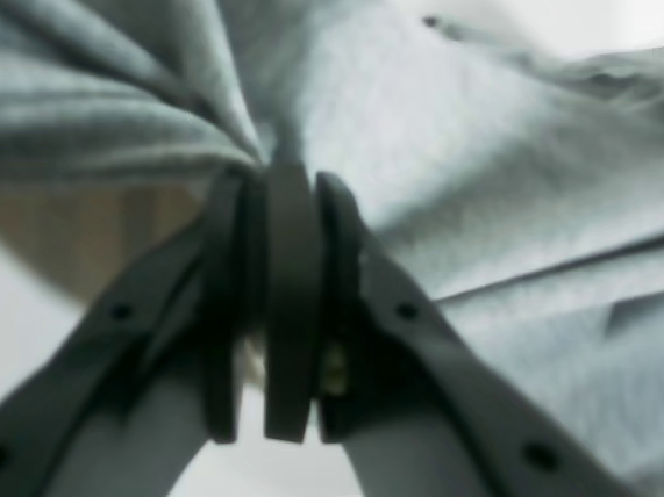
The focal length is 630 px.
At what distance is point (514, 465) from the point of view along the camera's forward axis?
0.063m

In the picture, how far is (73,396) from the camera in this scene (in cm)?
6.6

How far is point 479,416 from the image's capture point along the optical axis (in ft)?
0.225

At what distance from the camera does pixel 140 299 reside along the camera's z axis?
8.4 centimetres

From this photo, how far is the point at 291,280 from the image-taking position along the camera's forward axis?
0.296 ft

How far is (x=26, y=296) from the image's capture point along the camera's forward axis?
0.138m
